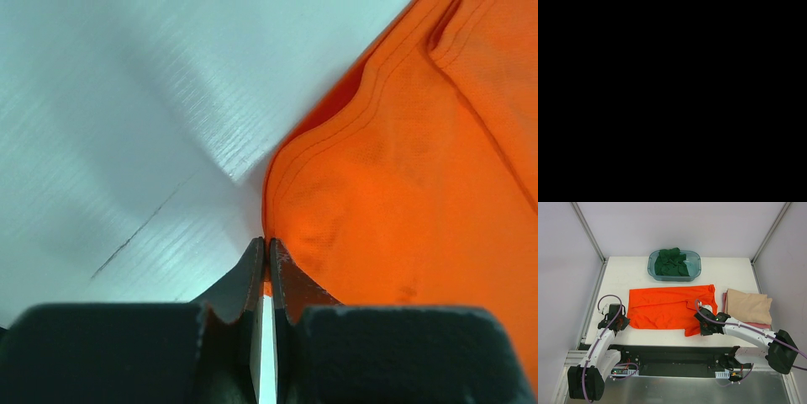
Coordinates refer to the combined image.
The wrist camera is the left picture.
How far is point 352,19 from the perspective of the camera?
0.148 metres

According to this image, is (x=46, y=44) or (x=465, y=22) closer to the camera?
(x=46, y=44)

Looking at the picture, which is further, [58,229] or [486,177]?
[486,177]

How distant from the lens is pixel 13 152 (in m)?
0.126

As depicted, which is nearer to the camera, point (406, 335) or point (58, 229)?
point (406, 335)

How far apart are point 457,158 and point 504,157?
1.57 inches

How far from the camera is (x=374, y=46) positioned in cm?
15.6

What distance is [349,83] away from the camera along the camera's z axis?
15.9 cm

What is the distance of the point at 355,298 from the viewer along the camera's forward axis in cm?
20.7

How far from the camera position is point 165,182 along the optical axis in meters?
0.149

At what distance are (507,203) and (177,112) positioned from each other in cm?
22.4

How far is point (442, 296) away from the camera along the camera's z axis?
9.30 inches

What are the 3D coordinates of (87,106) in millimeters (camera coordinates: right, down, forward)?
(-72, -40, 129)

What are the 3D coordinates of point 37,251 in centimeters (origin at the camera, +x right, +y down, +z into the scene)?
(-10.3, 2.0, 14.3)

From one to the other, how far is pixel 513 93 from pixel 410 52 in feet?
0.254

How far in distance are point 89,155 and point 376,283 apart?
0.174m

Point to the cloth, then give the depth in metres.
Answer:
(403,169), 0.178 metres

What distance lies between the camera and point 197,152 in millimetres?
149
